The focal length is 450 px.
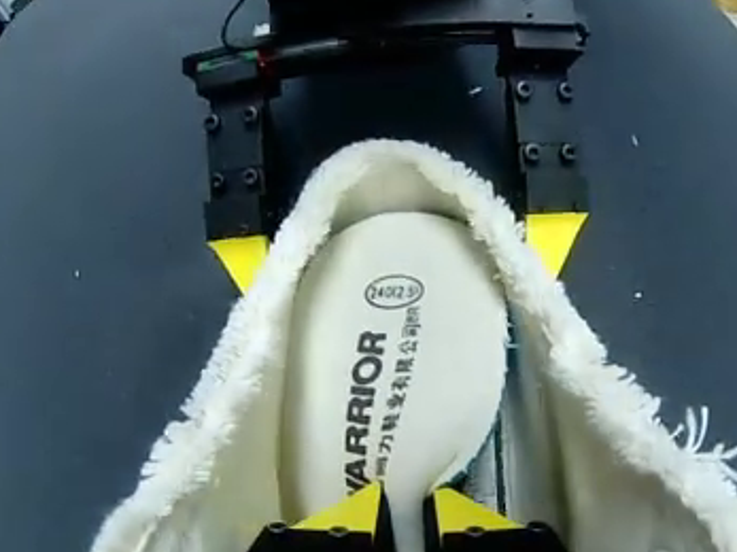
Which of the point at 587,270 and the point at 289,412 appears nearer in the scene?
the point at 289,412

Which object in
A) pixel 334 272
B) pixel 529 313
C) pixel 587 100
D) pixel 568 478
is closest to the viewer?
pixel 568 478

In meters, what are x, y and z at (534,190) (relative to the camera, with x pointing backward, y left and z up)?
(-0.124, -0.048, 0.026)

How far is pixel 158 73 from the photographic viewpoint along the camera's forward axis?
23.2 cm

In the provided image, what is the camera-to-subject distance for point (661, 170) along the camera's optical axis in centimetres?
16.3

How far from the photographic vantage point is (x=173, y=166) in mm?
199

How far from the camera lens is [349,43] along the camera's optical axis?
12.7 centimetres

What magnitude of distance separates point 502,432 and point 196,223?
5.82 inches

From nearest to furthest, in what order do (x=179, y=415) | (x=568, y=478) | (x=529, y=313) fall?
1. (x=568, y=478)
2. (x=529, y=313)
3. (x=179, y=415)

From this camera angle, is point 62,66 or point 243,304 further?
point 62,66

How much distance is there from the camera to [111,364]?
16.8 centimetres

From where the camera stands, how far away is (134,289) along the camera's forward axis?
17.8cm

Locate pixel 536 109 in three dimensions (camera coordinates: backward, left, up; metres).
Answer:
(-0.125, -0.050, 0.052)

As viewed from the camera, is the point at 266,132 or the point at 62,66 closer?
the point at 266,132

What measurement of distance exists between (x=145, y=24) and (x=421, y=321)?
0.997 ft

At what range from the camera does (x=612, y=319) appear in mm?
145

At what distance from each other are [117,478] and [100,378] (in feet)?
0.14

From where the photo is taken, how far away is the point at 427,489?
9.7cm

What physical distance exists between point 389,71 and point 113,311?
16.6cm

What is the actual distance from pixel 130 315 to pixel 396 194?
12.4 centimetres

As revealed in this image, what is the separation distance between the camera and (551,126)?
0.408 feet

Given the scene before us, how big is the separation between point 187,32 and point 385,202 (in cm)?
21.1

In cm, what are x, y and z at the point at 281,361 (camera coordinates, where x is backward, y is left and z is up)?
(-10.8, 2.2, -2.1)
